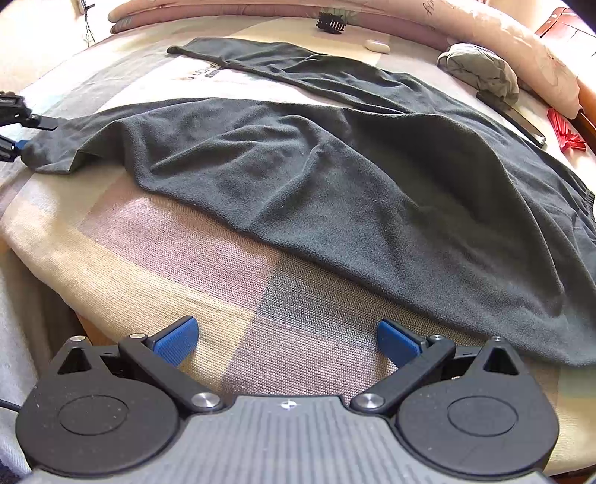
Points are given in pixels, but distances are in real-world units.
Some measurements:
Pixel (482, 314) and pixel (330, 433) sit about 15.1 centimeters from each other.
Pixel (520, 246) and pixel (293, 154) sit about 20.8 centimeters from each other.
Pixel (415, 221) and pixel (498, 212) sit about 8.7 centimeters from each other.
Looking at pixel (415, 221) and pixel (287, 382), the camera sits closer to pixel (287, 382).
